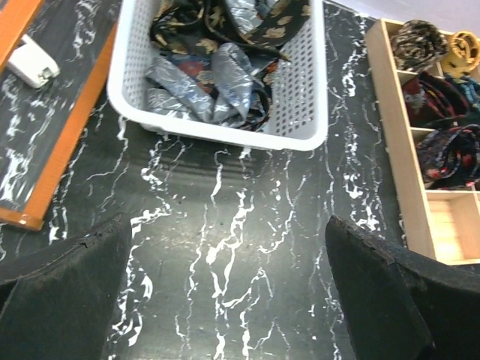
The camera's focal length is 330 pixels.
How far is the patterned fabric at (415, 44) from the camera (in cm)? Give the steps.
True span ≈ 9.2 cm
Endpoints: (402, 25), (429, 66)
Span in pixels = √((429 - 402)² + (66 - 25)²) = 49 px
Distance = focal length × true span / span in pixels = 330 × 9.2 / 49 = 62.0 cm
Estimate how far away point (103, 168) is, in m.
0.42
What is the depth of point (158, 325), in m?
0.39
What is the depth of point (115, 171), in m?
0.42
